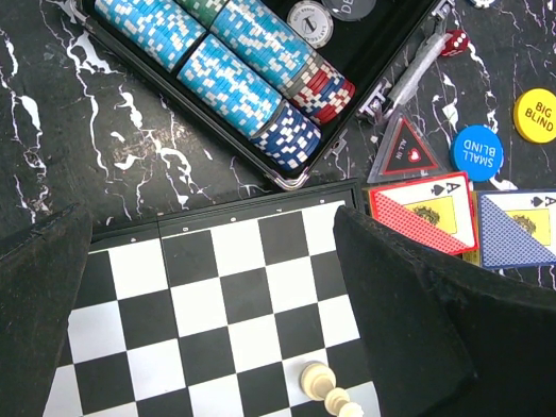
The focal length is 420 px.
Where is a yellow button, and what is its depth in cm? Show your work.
Pixel: (538, 111)
Endpoints: (538, 88), (538, 143)
Span in pixels = 143 − 88 = 55 px
Physical span ≈ 5.0 cm
Distance = focal length × physical span / span in pixels = 420 × 5.0 / 55 = 38.2 cm
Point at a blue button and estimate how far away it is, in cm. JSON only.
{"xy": [476, 153], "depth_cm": 36.4}
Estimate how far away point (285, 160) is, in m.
0.295
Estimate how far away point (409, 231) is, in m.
0.330
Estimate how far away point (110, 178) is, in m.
0.309
